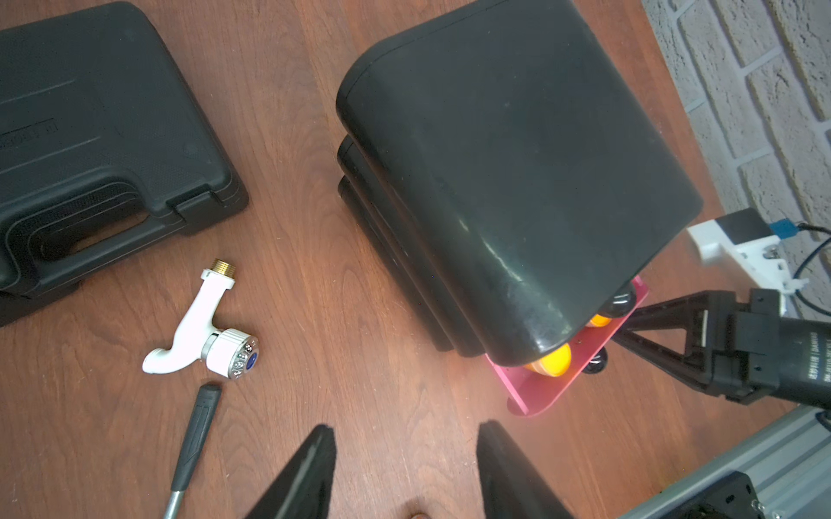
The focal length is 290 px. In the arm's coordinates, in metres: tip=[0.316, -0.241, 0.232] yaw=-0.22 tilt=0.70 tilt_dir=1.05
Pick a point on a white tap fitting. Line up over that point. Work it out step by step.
White tap fitting: at (226, 348)
Going straight down, the gripper lands at: (358, 359)
Gap right in the image ≈ -0.117 m
Gap up in the image ≈ 0.015 m
Image right, in the arm's axes = (cos(yaw), sin(yaw)) = (cos(-0.22), sin(-0.22)) = (0.976, -0.218)
Image up, in the arm's axes = (-sin(yaw), cos(yaw)) = (0.218, 0.976)
Move = gap right · image right + gap up · image up = -0.117 · (0.976, -0.218) + 0.015 · (0.218, 0.976) = (-0.111, 0.040) m
Target = tip + move = (0.316, -0.241) + (-0.111, 0.040) = (0.205, -0.201) m
Distance to move = √((-0.111)² + 0.040²) = 0.118 m
Already lined up (within 0.02 m)? 0.118 ≥ 0.02, so no
